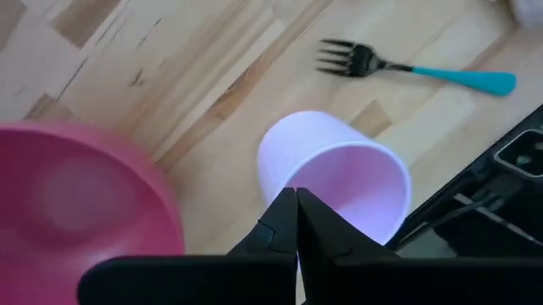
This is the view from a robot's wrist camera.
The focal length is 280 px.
Sideways move to line up with the cup located at (374, 193), please.
A. right 61 millimeters
B. left 61 millimeters

A. right 61 millimeters

